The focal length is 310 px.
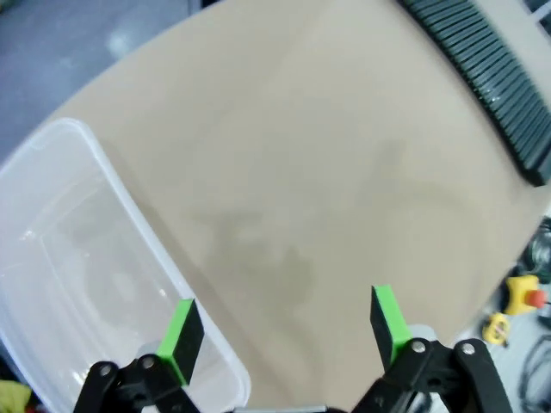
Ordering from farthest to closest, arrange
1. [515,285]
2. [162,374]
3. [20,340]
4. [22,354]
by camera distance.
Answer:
[515,285], [20,340], [22,354], [162,374]

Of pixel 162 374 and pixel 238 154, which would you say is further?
pixel 238 154

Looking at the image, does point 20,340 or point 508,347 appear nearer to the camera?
point 20,340

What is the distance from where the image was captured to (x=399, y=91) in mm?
399

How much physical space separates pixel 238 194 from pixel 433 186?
26.2cm

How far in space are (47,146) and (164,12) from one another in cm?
146.9

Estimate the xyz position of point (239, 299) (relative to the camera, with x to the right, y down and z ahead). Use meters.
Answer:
(-0.042, 0.103, 0.350)

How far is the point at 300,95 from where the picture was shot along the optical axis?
383 millimetres

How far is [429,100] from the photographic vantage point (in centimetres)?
40.3

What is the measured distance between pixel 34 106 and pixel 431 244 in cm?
176.8

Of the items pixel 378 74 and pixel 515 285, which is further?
pixel 515 285

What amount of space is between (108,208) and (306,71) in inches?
12.15

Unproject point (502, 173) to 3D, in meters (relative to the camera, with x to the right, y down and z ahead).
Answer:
(0.366, -0.061, 0.409)

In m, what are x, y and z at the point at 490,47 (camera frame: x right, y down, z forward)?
(0.384, -0.293, 0.409)

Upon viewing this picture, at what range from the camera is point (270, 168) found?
370 millimetres

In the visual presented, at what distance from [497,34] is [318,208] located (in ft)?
1.678

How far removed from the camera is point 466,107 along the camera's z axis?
0.410 m

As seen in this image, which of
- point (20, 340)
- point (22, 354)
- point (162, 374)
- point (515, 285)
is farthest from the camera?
point (515, 285)

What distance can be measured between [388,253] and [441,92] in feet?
0.856

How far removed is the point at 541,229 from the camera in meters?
0.543

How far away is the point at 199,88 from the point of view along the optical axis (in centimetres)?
37.0

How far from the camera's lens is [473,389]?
0.229 feet

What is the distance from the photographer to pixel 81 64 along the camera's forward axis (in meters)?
1.245
